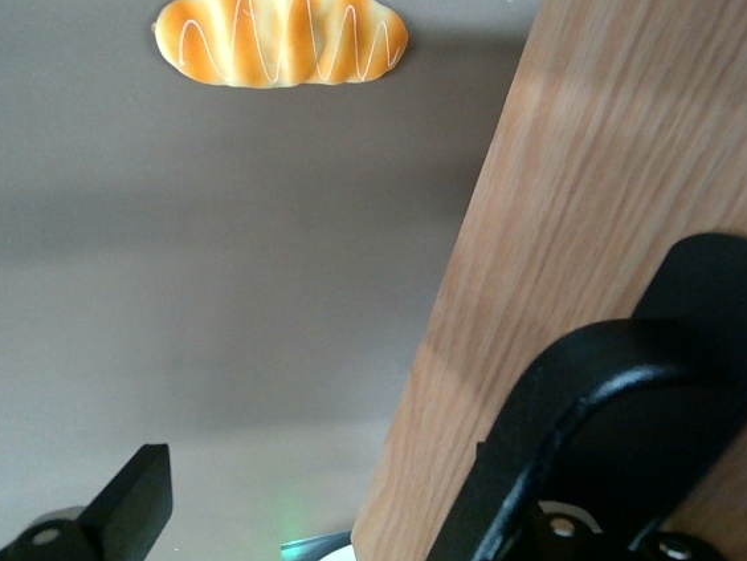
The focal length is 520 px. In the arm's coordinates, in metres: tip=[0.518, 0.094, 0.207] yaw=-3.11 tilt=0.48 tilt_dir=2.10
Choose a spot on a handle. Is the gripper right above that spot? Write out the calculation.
Handle: pixel (723, 320)
Going straight down, the gripper lands at: (256, 170)
Offset right in the picture: about 0.068 m
Offset up in the picture: about 0.073 m, ignoring height (the point only appears below the landing spot because of the viewpoint)
Picture right, in the arm's axes = (cos(yaw), sin(yaw)) = (cos(-3.11), sin(-3.11)) = (-1.000, -0.032)
Picture up, in the arm's axes = (-sin(yaw), cos(yaw)) = (0.032, -1.000)
Move = offset right * picture right + offset up * picture up = 0.068 * (-1.000, -0.032) + 0.073 * (0.032, -1.000) = (-0.066, -0.075) m
Goal = tip + move = (0.518, 0.094) + (-0.066, -0.075) = (0.452, 0.019) m
Distance to move = sqrt((-0.066)^2 + (-0.075)^2) = 0.100 m
Lined up (within 0.02 m)? 0.100 >= 0.02, so no
